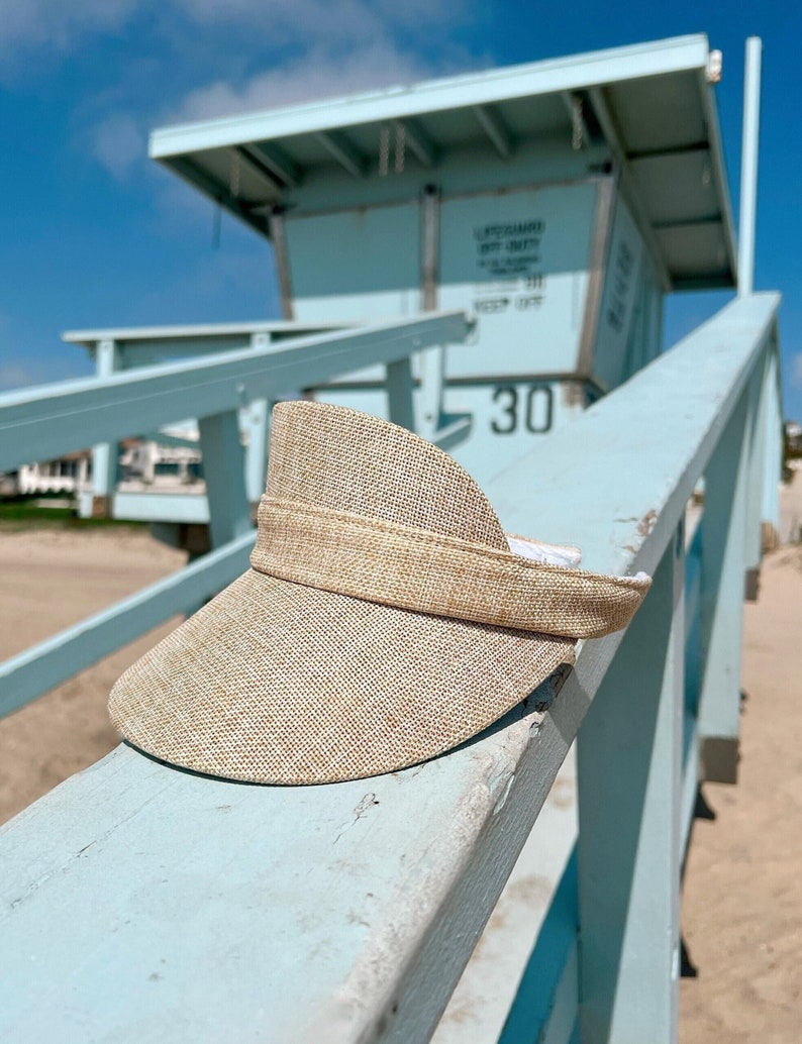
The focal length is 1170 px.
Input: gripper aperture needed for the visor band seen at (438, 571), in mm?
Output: Close to 38 mm.
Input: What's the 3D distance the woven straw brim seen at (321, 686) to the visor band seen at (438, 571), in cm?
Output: Straight line: 8.0 cm.
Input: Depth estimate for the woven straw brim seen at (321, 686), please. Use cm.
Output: Roughly 55.6 cm.
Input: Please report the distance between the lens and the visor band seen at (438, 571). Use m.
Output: The depth is 0.576 m.
